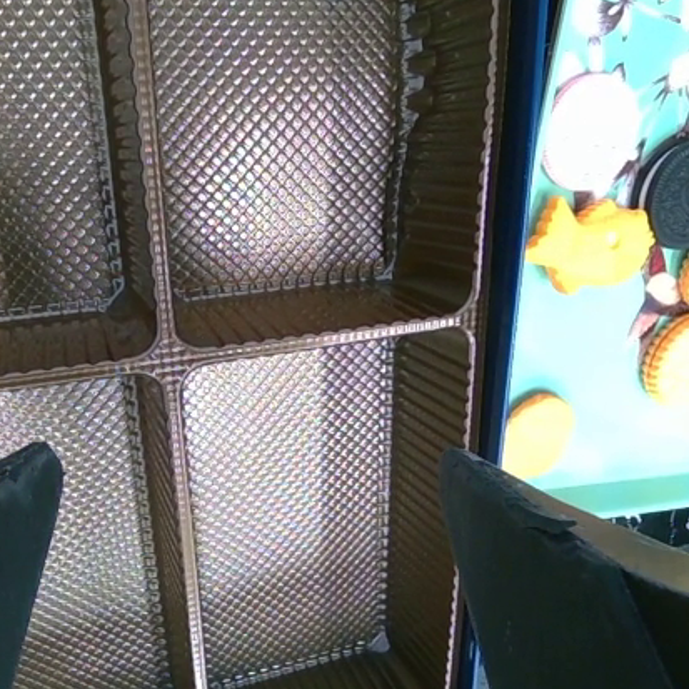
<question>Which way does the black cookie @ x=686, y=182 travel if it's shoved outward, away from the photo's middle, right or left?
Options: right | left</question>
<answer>right</answer>
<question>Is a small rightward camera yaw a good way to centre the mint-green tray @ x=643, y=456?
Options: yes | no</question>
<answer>yes</answer>
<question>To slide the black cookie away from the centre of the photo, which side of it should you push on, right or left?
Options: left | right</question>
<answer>left</answer>
